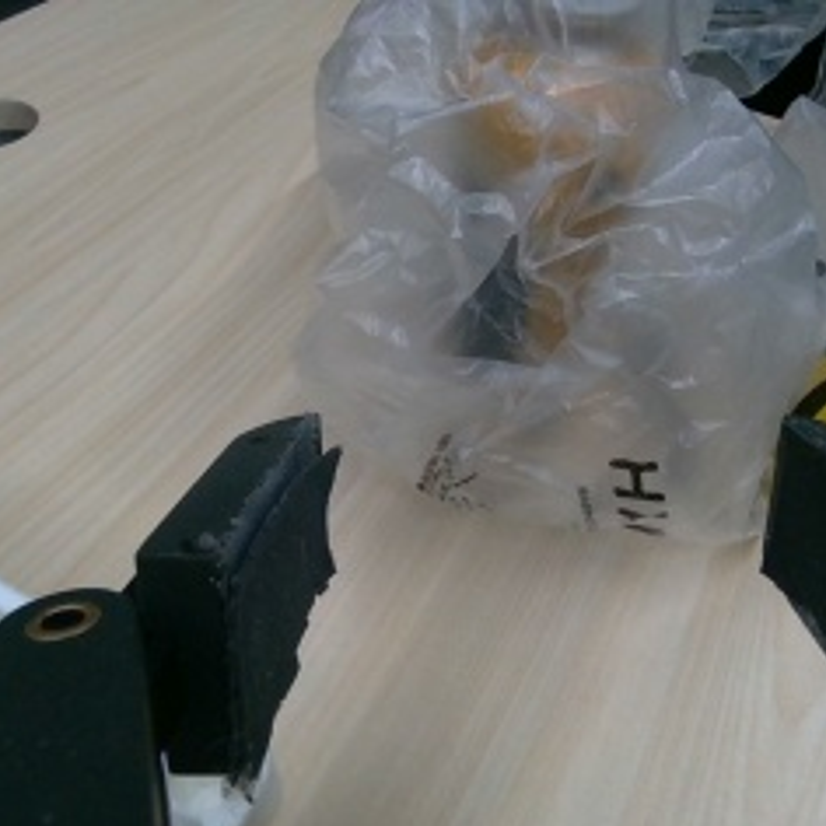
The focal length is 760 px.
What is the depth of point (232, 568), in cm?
7.0
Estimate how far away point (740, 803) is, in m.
0.213
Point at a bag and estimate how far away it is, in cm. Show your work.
Position in the image: (582, 299)
Endpoints: (339, 251), (817, 277)
Size in the image = sqrt((817 - 339)^2 + (277 - 251)^2) = 479 px
Physical size: about 13.8 cm
Depth = focal length * physical size / size in the image = 760 * 13.8 / 479 = 21.9 cm
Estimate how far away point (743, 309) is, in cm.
20.8
